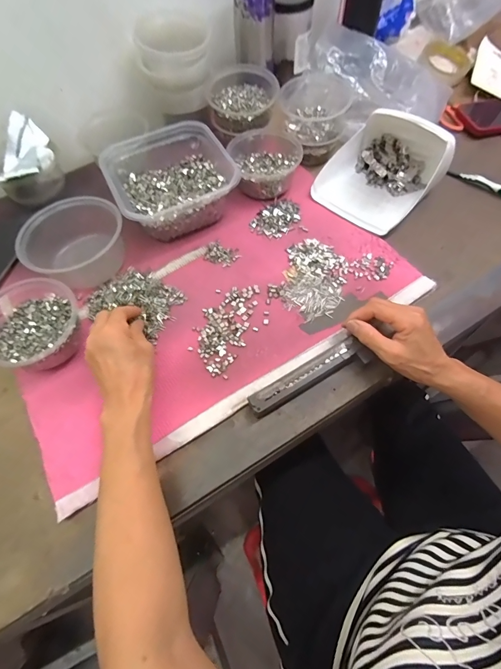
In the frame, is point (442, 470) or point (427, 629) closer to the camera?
point (427, 629)

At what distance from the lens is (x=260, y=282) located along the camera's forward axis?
1.590 ft

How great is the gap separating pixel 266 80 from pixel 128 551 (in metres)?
0.667

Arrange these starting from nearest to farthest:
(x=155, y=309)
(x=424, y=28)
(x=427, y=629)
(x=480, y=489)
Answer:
(x=427, y=629) < (x=155, y=309) < (x=480, y=489) < (x=424, y=28)

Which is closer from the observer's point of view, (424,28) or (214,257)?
(214,257)

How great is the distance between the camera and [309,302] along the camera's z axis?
465 millimetres

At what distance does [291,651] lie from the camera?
43.3cm

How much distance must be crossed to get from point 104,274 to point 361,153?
1.516 feet

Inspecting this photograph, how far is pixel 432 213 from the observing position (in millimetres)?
542

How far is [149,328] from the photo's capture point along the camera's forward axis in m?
0.453

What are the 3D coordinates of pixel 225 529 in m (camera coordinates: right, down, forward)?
(-0.069, 0.535, 0.954)

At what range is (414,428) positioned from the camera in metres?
0.649

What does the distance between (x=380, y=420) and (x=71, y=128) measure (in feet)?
2.514

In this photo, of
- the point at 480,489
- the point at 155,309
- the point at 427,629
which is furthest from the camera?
the point at 480,489

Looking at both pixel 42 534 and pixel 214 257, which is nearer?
pixel 42 534

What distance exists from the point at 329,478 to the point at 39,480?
0.420 m

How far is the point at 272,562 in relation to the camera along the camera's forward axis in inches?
19.77

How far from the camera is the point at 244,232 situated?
53.0 centimetres

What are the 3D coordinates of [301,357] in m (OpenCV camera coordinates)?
(0.063, 0.028, 0.428)

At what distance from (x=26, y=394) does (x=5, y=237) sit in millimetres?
282

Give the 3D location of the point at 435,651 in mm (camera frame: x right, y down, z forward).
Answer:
(120, 204, 224)

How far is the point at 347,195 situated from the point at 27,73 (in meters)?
0.530

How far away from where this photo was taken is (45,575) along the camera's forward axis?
345 mm
